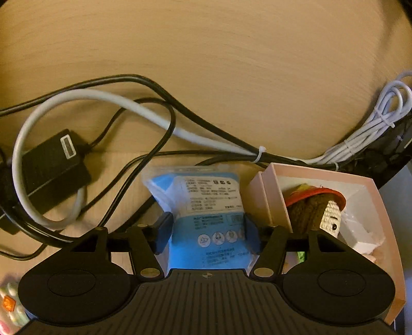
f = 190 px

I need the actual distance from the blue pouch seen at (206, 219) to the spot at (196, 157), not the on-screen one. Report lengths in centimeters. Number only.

9.6

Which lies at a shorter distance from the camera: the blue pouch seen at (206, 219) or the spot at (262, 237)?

spot at (262, 237)

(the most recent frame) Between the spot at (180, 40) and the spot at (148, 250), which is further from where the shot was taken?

spot at (180, 40)

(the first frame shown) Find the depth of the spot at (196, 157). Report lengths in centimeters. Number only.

21.1

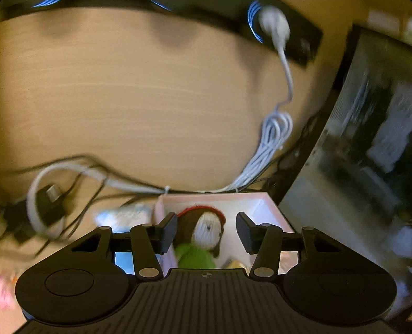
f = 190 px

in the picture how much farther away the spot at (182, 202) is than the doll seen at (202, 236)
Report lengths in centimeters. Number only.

4.1

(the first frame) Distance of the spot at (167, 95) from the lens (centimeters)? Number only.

13.3

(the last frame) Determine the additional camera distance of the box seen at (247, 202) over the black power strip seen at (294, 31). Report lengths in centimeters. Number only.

10.9

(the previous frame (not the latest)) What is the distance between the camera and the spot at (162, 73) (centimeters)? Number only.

13.9

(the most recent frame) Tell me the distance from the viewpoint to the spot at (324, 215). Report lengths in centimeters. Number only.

28.2

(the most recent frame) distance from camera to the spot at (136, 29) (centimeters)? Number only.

18.5

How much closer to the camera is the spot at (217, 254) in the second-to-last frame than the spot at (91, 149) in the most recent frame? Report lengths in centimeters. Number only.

13.1

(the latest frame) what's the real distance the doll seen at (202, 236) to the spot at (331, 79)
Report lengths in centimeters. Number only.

41.6

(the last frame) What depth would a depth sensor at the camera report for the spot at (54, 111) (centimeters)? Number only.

19.6

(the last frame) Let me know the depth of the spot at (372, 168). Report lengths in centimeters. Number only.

23.4

